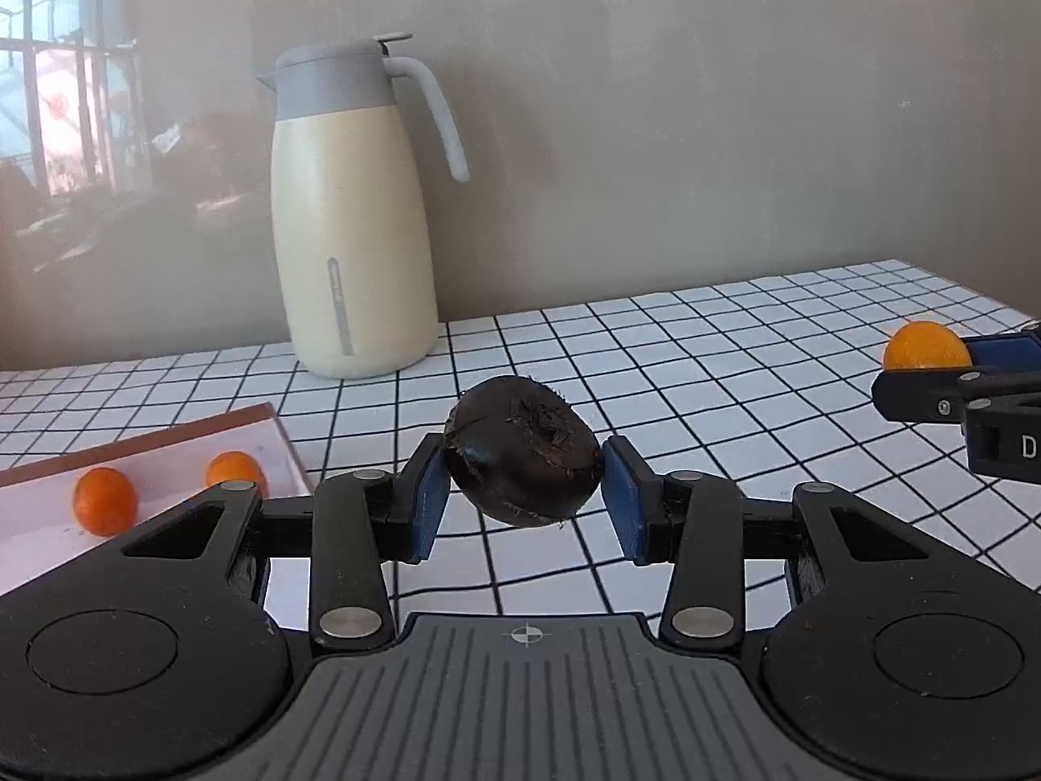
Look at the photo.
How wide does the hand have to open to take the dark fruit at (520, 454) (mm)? 40 mm.
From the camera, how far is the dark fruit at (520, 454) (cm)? 13 cm.
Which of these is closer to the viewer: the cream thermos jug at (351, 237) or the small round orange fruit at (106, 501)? The small round orange fruit.
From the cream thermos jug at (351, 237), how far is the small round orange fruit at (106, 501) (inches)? 10 in.
